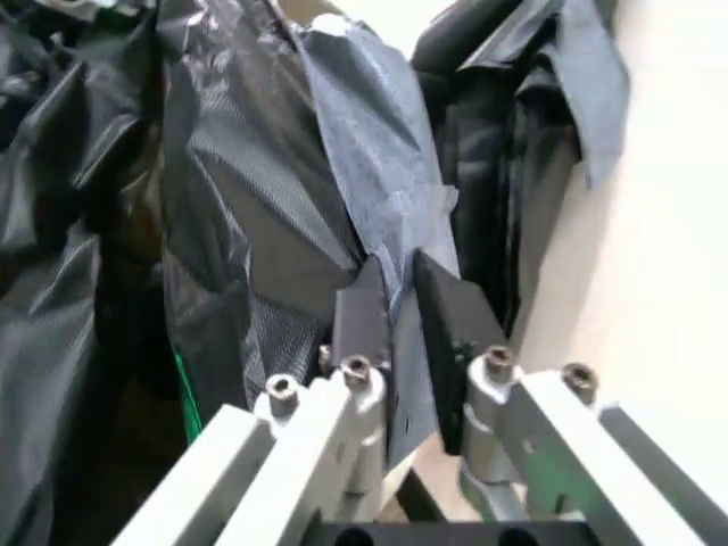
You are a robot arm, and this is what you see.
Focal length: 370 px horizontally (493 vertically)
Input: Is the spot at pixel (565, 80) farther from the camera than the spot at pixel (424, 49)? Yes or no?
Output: no
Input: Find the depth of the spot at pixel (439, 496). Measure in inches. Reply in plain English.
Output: That's 20.2 inches.
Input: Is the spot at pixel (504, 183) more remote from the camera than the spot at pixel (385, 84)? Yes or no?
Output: yes
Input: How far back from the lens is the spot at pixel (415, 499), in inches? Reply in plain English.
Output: The spot at pixel (415, 499) sits about 21.4 inches away.
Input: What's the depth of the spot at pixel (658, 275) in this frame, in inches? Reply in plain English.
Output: That's 12.8 inches.
